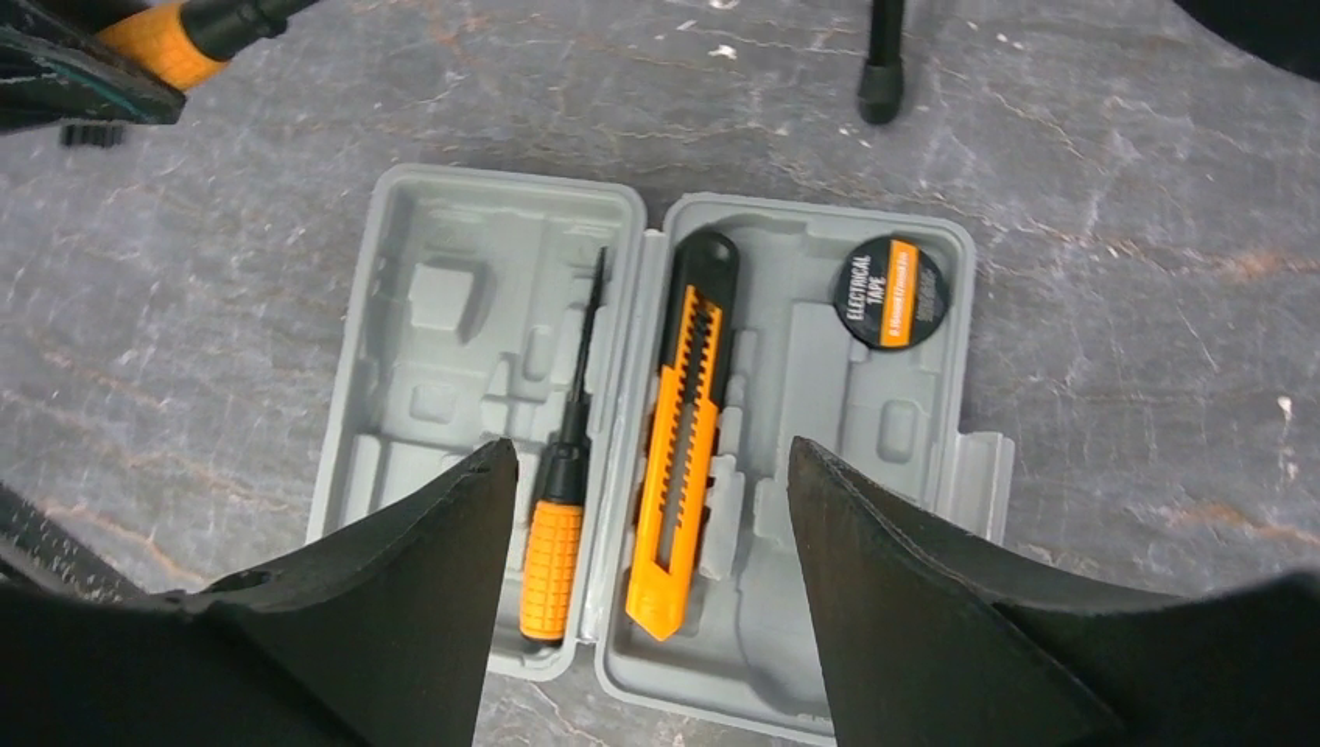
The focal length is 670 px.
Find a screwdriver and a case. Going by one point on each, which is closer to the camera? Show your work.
Screwdriver: at (556, 517), depth ≈ 26.5 cm
Case: at (483, 241), depth ≈ 30.1 cm
Comparison: 26.5 < 30.1
Answer: screwdriver
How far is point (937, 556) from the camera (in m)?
0.082
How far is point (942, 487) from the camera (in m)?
0.248
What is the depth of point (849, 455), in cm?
26.5
